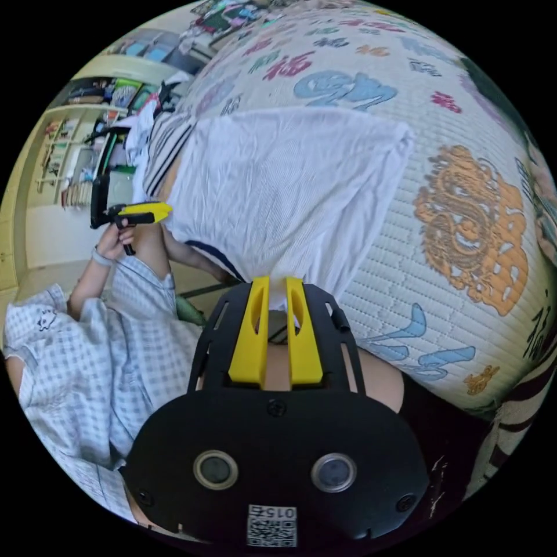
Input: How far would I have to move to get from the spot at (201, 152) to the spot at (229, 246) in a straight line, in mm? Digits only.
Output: 252
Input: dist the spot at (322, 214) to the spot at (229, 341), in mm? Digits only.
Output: 152
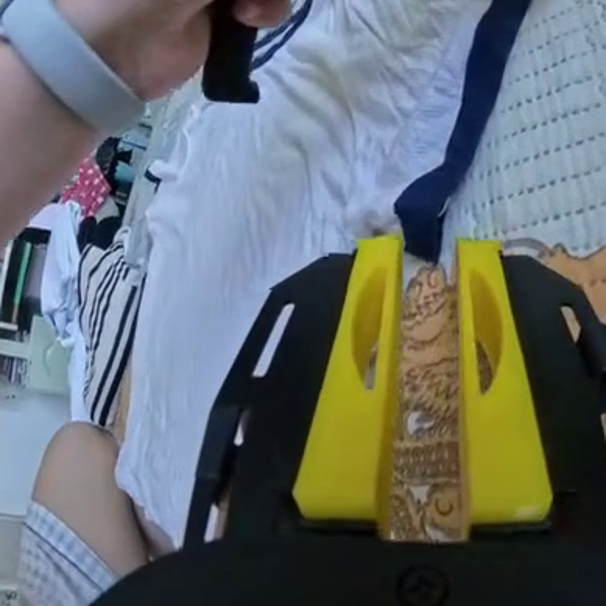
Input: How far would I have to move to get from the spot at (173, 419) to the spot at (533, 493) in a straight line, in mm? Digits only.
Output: 443
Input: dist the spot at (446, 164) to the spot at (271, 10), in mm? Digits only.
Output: 101
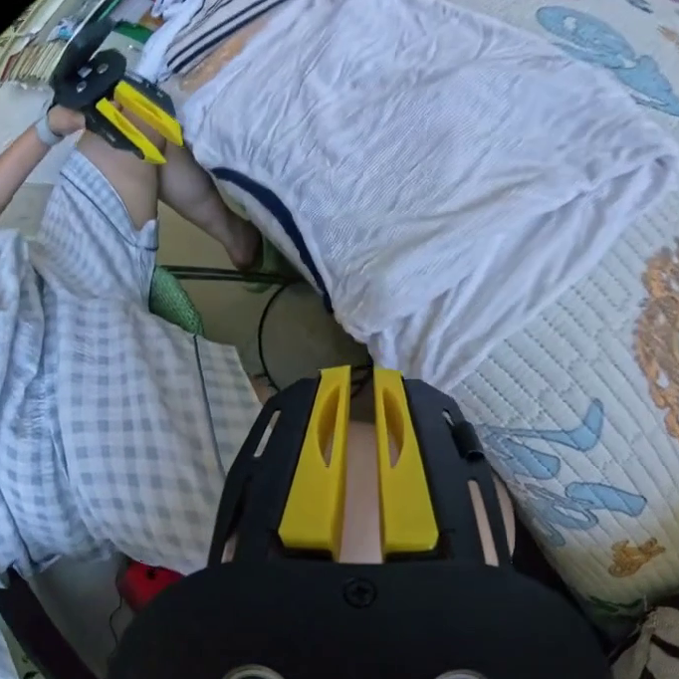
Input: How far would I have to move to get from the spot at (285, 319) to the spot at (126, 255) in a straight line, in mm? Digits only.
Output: 584
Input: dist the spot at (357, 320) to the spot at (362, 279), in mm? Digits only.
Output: 30
